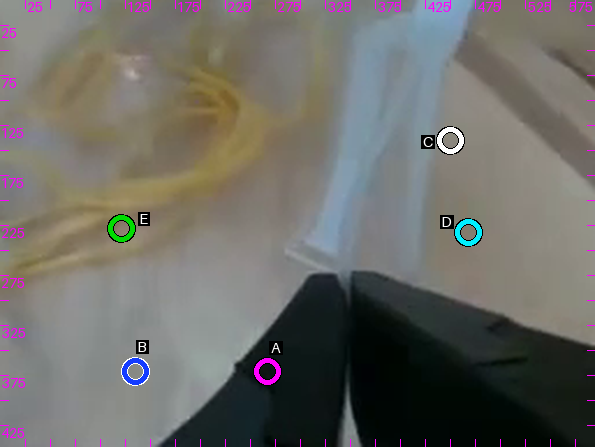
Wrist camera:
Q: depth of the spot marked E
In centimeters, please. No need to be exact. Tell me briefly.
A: Looks like 18 cm.
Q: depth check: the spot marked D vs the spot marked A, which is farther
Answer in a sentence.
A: The spot marked D is further.
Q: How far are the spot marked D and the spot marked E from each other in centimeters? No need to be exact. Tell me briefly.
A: Somewhere around 8 cm.
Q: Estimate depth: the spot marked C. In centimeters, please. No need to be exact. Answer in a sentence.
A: It's about 17 cm away.
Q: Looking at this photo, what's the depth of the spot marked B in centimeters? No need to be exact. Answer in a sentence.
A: I'd estimate 16 cm.
